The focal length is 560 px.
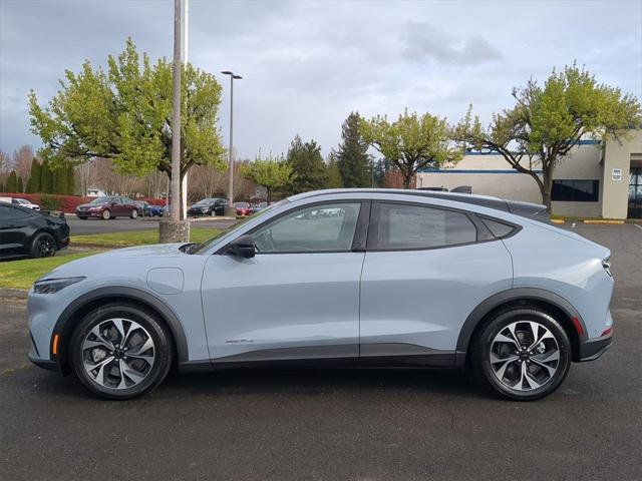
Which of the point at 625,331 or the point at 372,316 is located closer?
the point at 372,316

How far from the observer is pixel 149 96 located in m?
14.9

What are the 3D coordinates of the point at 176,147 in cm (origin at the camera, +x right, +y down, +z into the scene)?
(-313, -200, 1203)

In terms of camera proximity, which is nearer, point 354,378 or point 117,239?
point 354,378

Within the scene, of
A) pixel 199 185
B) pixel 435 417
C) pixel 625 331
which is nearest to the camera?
pixel 435 417

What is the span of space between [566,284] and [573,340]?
0.48 m

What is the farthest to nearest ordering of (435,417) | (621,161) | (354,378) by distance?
(621,161) → (354,378) → (435,417)

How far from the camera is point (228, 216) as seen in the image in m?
38.4

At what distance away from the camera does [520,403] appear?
430cm

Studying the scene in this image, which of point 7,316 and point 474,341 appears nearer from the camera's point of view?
point 474,341

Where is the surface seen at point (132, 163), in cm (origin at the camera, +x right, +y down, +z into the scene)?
(-480, -196, 1425)

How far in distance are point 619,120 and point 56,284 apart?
108 feet

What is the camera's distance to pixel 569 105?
31031 mm

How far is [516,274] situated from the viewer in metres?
4.21

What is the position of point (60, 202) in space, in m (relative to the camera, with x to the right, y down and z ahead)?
(-19.28, -2.79, 41.31)

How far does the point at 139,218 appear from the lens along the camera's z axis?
3625cm

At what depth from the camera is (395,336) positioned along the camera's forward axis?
13.7 feet

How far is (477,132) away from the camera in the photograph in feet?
112

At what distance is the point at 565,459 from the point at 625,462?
1.13 ft

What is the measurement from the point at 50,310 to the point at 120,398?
0.85 metres

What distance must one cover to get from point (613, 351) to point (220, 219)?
1213 inches

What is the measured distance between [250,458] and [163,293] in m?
1.42

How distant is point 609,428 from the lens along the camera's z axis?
385 cm
